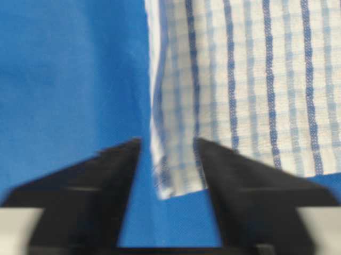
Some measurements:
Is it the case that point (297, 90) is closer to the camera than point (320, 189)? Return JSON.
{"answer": false}
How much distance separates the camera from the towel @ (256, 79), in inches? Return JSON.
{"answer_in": 9.8}
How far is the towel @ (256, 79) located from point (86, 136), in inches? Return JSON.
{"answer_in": 5.1}
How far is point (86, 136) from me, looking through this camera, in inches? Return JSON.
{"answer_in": 10.1}
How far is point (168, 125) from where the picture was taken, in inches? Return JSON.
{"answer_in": 9.9}
